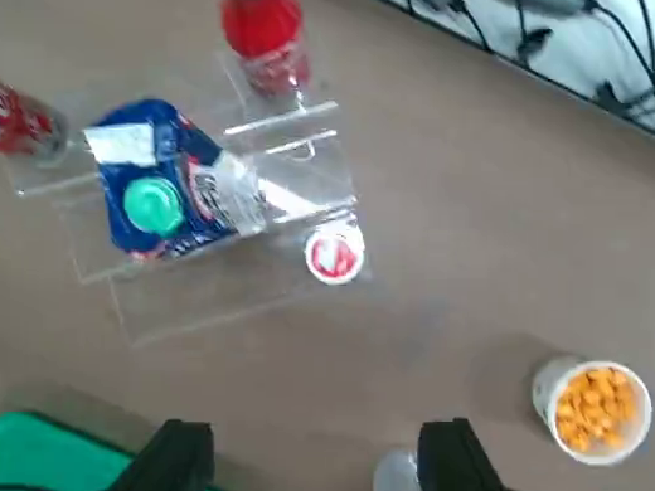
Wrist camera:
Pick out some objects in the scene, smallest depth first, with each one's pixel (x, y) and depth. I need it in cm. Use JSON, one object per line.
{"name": "green bottle cap", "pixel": [151, 204], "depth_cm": 28.8}
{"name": "blue snack bag", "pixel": [170, 190], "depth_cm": 29.2}
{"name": "clear plastic bag", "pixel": [310, 241], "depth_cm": 46.6}
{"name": "red and white lid", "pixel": [334, 257], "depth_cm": 46.7}
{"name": "white cup", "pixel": [553, 378], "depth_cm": 55.7}

